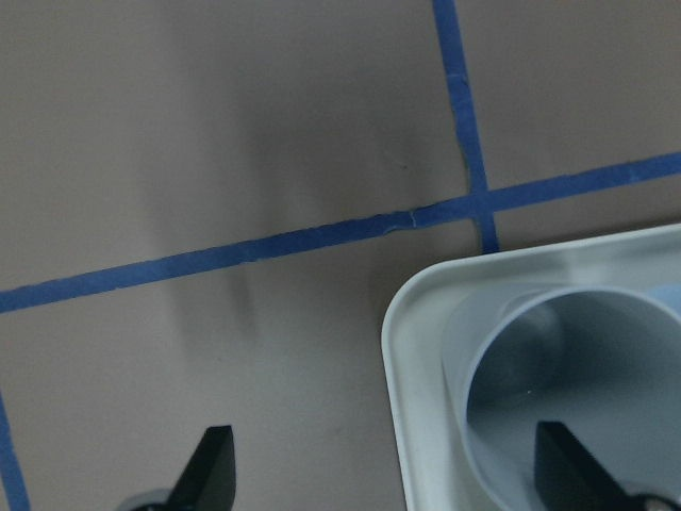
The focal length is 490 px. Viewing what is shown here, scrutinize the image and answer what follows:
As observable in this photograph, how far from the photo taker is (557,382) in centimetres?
21.4

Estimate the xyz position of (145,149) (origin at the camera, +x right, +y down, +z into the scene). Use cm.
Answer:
(-8.8, -4.8, 21.8)

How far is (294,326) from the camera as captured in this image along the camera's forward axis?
22.4cm

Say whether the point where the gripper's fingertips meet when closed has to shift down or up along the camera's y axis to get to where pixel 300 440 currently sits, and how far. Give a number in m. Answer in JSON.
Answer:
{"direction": "down", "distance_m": 0.027}

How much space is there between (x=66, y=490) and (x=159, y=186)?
0.15m

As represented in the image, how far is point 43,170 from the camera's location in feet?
0.71

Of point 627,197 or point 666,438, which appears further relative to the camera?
point 627,197

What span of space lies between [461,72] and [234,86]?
10.1 centimetres

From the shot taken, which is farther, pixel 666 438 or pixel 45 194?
pixel 45 194

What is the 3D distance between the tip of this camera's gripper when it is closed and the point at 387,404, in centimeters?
6.9

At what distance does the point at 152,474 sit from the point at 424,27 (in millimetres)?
237

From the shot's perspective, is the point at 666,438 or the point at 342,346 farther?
the point at 342,346

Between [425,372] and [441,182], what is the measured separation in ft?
0.28

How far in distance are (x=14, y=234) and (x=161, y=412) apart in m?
0.10

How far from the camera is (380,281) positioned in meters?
0.22

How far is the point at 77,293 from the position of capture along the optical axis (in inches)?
8.70

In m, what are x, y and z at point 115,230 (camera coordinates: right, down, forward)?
(-0.102, -0.012, 0.220)

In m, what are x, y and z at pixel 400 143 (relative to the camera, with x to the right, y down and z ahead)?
(0.026, -0.051, 0.221)

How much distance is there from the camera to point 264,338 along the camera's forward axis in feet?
0.74

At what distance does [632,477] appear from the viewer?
166mm

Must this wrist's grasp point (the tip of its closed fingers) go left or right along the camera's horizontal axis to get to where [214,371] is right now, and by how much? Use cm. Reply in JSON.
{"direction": "left", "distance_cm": 7.1}

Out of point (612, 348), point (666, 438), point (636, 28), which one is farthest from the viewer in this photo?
point (636, 28)

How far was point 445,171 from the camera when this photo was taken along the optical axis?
0.22 m

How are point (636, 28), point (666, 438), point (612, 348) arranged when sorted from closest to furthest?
point (666, 438) < point (612, 348) < point (636, 28)

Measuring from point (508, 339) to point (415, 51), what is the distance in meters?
0.13

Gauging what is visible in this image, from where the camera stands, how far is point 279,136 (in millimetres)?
219

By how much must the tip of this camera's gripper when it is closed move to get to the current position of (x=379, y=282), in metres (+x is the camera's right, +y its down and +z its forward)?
(0.004, -0.046, 0.064)
